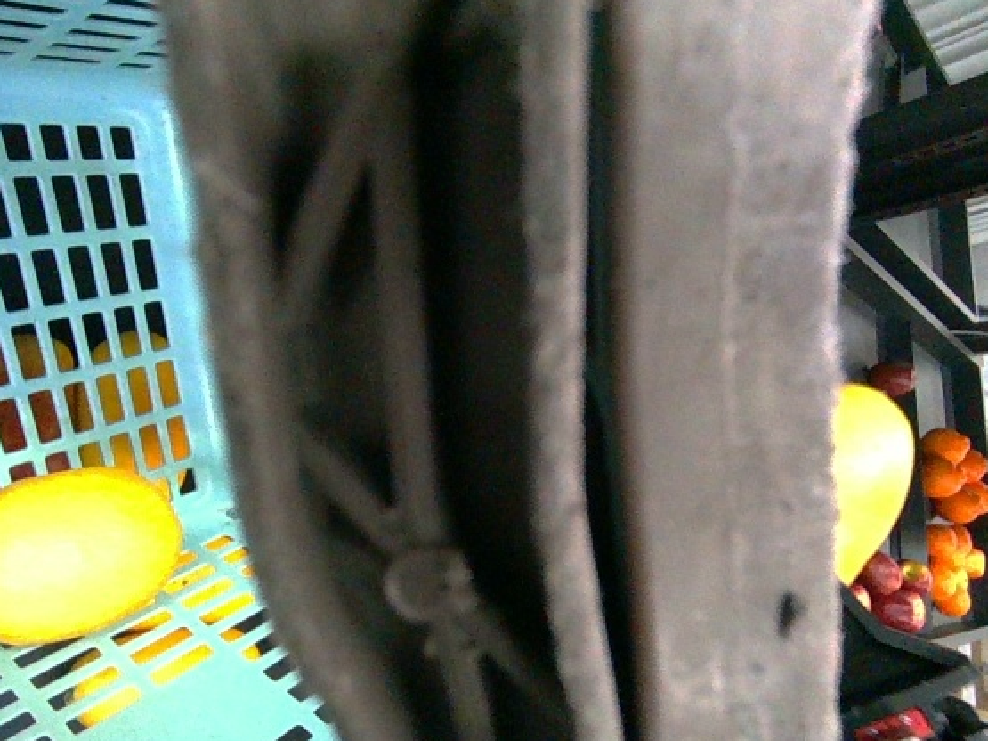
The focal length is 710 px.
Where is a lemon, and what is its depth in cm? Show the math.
Pixel: (52, 554)
Edge pixels: (35, 476), (70, 638)
Span in pixels = sqrt((70 - 35)^2 + (638 - 476)^2) = 166 px
Real span ≈ 6.0 cm
Distance = focal length * real span / span in pixels = 710 * 6.0 / 166 = 25.7 cm
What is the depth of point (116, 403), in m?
0.302
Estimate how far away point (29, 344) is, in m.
0.276
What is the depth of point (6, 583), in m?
0.239
